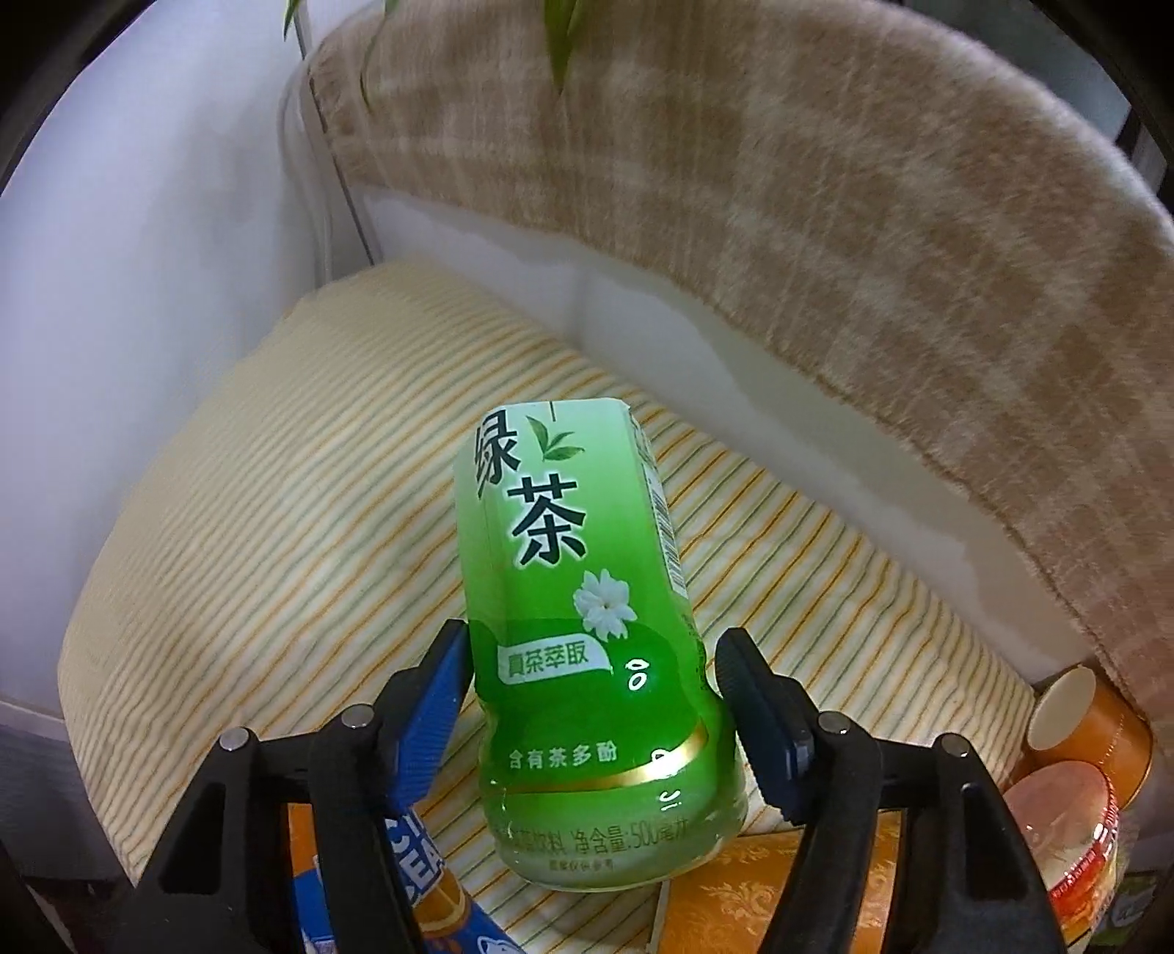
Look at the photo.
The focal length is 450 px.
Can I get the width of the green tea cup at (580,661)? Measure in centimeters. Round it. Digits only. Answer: 5
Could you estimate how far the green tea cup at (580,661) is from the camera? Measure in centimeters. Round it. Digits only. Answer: 8
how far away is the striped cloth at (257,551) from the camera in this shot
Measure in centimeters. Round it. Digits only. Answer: 17
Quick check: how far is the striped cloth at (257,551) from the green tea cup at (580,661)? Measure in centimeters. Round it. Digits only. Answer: 18
